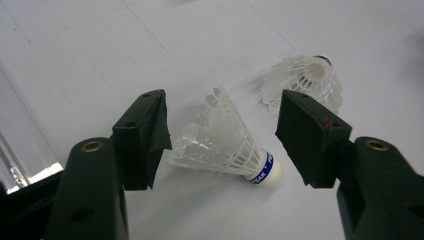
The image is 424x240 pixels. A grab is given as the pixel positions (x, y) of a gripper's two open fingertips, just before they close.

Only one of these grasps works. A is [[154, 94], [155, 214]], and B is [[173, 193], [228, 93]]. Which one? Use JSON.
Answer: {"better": "B", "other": "misses"}

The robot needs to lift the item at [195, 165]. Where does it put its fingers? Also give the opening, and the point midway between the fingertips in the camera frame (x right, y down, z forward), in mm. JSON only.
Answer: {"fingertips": [[218, 86], [231, 194]], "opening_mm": 79, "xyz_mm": [9, 10, 151]}

